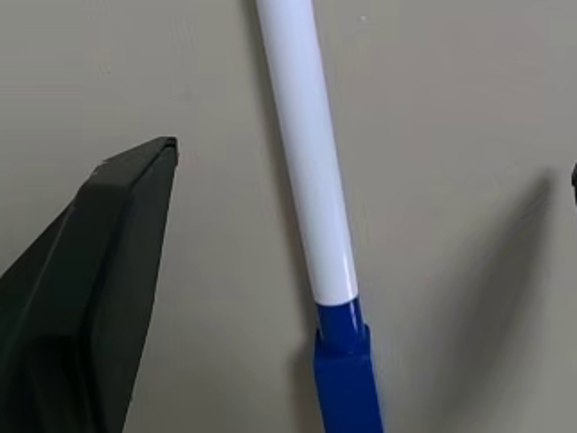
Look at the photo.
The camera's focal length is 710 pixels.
Of the pair the point at (x=221, y=230) and the point at (x=88, y=363), the one farther out is the point at (x=221, y=230).
Judging by eye, the point at (x=146, y=211) is 11.0 centimetres from the camera.
When the point at (x=489, y=65) and the point at (x=365, y=426) are compared by camera distance, the farther is the point at (x=365, y=426).
